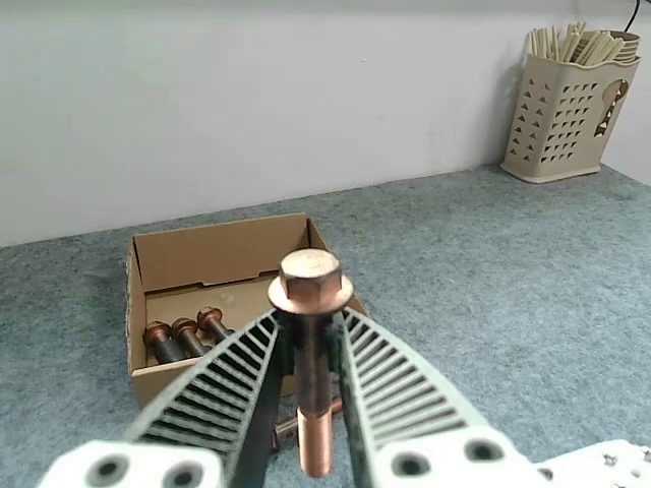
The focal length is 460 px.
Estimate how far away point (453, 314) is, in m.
0.397
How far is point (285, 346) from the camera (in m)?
0.118
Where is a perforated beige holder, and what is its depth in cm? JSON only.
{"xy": [565, 107], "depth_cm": 58.5}
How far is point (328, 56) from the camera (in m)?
0.497
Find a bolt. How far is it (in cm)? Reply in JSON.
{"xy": [312, 367], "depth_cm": 12.4}
